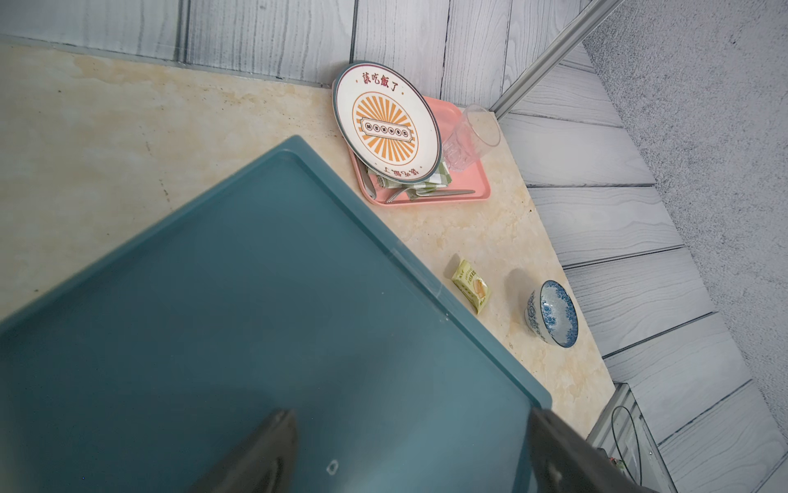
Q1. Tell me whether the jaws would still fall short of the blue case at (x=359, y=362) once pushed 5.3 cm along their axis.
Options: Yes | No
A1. No

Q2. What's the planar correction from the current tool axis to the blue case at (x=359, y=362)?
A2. Left 1.8 cm, up 0.0 cm

